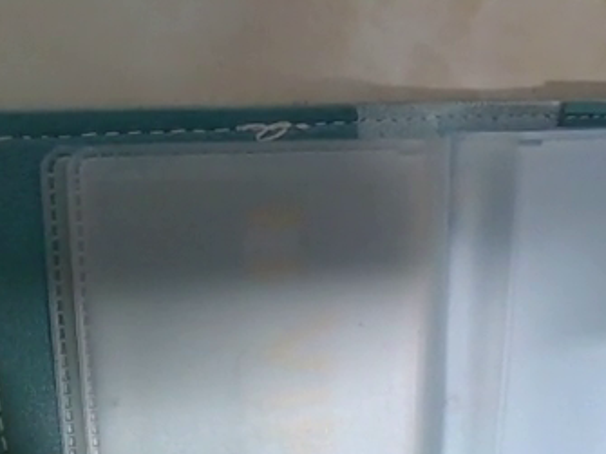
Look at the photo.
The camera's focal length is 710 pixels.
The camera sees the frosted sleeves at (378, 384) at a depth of 12.1 cm.
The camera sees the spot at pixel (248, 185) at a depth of 10.8 cm.
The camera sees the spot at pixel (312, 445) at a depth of 11.9 cm.
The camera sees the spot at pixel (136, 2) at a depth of 10.2 cm.
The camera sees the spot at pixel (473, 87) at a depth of 12.5 cm.
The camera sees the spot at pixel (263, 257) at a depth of 10.9 cm.
